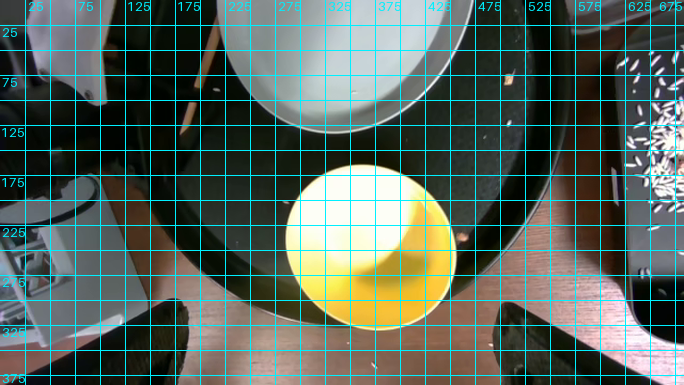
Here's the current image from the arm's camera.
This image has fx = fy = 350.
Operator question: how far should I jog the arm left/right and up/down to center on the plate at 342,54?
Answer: 0.1 centimetres right and 5.7 centimetres up should do it.
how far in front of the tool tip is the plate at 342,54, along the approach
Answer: Around 21.0 centimetres to go.
